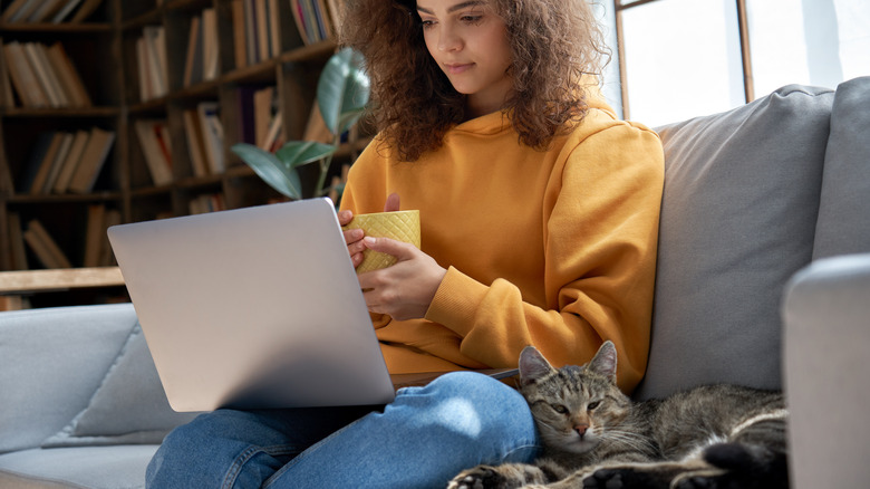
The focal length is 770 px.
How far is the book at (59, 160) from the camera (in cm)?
406.2
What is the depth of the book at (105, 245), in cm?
423.8
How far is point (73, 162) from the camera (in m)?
4.09
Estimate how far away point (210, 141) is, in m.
3.79
